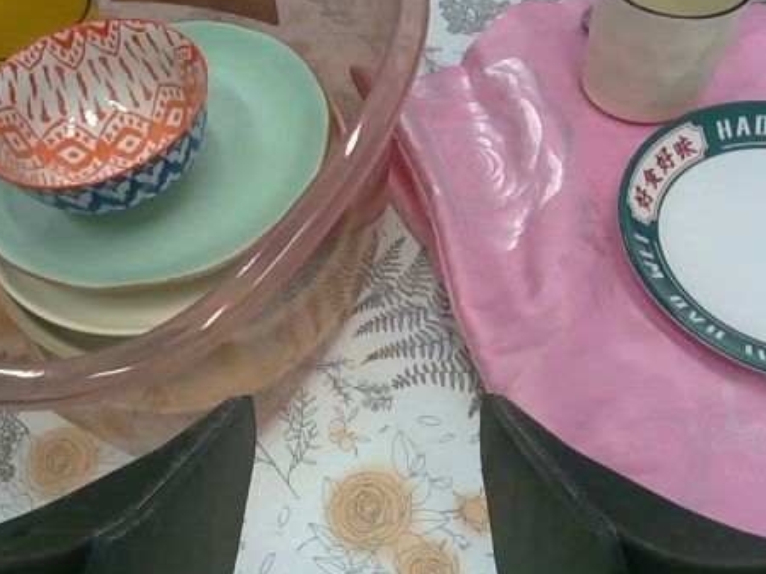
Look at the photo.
Please indicate whether the yellow mug is to the right or left of the gripper jaws in the image.
Answer:
left
So in this frame, is the gripper off to the left or the right of the pink cloth seen at (509, 198)?
Answer:
left
In the camera image, is the pink cloth seen at (509, 198) up or down from the yellow mug?
Answer:
down
